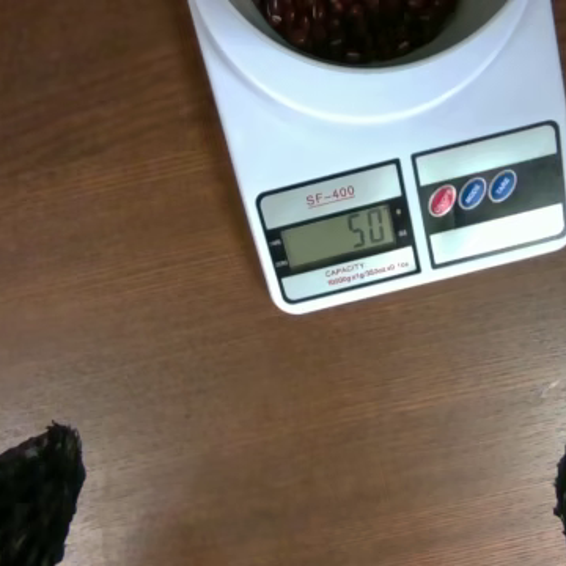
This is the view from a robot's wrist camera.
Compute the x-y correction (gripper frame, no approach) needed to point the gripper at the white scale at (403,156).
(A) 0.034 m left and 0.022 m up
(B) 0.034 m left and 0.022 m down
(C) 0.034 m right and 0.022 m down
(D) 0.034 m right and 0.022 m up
D
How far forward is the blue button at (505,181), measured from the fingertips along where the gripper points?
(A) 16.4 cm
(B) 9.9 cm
A
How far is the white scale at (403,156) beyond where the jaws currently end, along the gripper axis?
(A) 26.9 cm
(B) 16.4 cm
B
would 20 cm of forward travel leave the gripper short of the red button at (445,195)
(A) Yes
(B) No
B
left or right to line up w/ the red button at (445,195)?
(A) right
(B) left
A
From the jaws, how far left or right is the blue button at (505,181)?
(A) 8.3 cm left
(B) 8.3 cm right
B
